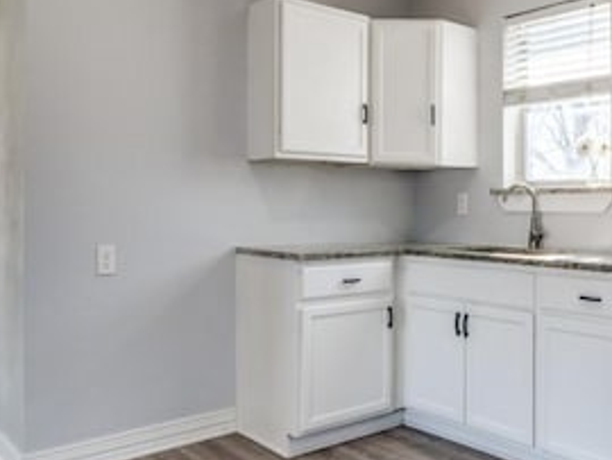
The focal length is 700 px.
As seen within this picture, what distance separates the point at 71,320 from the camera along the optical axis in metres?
3.32

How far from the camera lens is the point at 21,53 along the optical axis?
3.23 metres

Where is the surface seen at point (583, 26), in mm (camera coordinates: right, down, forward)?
(1384, -1029, 3269)

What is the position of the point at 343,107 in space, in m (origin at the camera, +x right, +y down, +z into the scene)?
(0.21, -0.63, 3.61)

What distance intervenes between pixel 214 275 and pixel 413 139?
1228 millimetres

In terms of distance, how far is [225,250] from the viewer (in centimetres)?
369

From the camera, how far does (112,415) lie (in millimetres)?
3416

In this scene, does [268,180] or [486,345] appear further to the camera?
[268,180]

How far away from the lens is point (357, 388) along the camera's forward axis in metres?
3.40

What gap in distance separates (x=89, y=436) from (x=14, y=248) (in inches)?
34.1

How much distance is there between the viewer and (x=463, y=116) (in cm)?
378

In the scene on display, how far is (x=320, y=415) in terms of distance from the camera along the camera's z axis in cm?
329

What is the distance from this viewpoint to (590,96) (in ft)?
10.6

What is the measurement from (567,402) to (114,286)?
2.04m

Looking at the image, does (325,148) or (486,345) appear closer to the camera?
(486,345)

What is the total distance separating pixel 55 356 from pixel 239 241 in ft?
3.11

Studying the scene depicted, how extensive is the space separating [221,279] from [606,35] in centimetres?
226

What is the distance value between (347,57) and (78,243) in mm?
1522

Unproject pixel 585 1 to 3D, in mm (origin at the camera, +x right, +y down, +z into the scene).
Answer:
(1378, -1141, 3222)

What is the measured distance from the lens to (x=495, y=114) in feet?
12.2
